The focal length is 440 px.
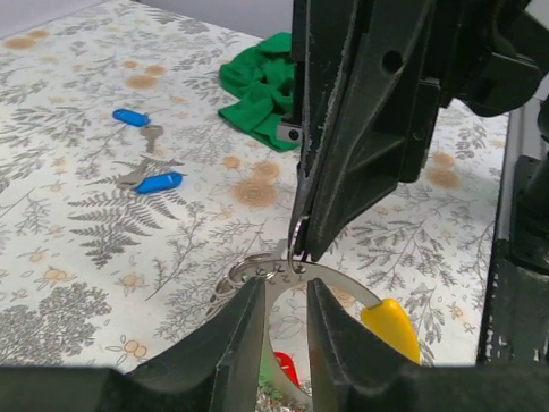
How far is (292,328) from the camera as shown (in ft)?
1.08

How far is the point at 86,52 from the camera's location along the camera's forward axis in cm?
64.9

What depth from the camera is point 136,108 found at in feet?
1.80

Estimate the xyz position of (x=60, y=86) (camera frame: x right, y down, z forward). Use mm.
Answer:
(-267, -149, 570)

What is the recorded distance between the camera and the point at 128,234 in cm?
38.8

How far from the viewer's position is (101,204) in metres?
0.41

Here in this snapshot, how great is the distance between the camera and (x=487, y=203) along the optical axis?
473 mm

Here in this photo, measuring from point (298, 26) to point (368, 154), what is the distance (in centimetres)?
6.6

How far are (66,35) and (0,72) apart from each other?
0.462 feet

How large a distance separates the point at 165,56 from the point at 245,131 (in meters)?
0.23

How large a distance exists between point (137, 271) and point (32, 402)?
0.34 m

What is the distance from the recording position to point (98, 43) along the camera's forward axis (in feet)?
2.22

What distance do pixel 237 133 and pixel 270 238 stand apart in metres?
0.18

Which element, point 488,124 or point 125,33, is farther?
point 125,33

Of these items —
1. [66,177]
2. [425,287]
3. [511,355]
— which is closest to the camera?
[511,355]

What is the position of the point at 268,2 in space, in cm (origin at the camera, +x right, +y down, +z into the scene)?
(-1.0, -35.0, 78.0)

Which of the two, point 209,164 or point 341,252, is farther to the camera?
point 209,164

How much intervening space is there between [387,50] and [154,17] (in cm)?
71.2

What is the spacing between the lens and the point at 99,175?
445mm

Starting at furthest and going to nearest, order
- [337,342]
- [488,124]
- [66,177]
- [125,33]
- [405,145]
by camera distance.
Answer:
1. [125,33]
2. [488,124]
3. [66,177]
4. [405,145]
5. [337,342]

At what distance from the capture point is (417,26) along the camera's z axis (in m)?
0.16

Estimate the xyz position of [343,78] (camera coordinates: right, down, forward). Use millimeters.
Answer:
(27, -49, 172)
